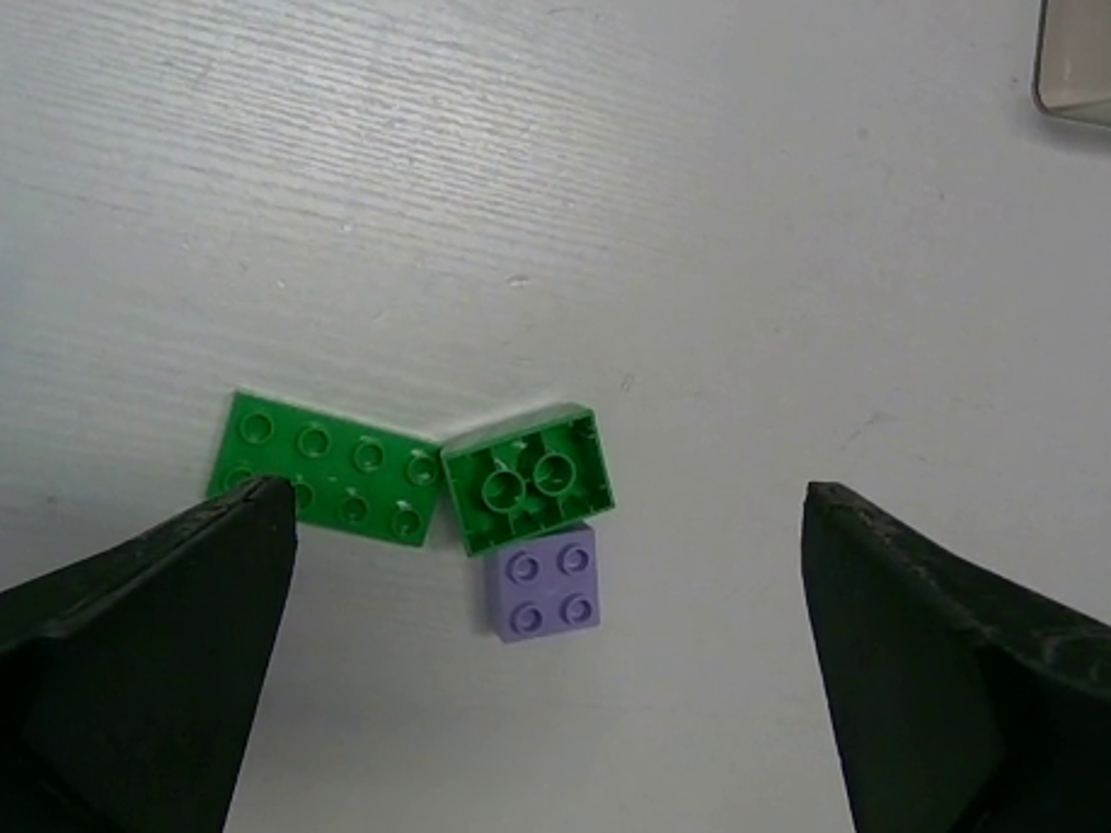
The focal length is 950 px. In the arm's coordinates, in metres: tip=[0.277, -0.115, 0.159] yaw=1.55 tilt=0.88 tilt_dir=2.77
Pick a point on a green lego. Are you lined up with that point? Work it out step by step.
Green lego: at (366, 480)
Spot straight below the gripper: (374, 417)
Error right in the image ~ -0.004 m
Error up in the image ~ -0.018 m
Image right, in the arm's axes = (cos(yaw), sin(yaw)) = (cos(1.55), sin(1.55)) = (0.021, 1.000)
Image up, in the arm's axes = (-sin(yaw), cos(yaw)) = (-1.000, 0.021)
Move = error right * image right + error up * image up = -0.004 * (0.021, 1.000) + (-0.018) * (-1.000, 0.021) = (0.018, -0.004) m
Goal = tip + move = (0.277, -0.115) + (0.018, -0.004) = (0.295, -0.119) m
Distance to move = sqrt(0.018**2 + (-0.004)**2) = 0.018 m
Lined up (within 0.02 m)? 0.018 < 0.02, so yes
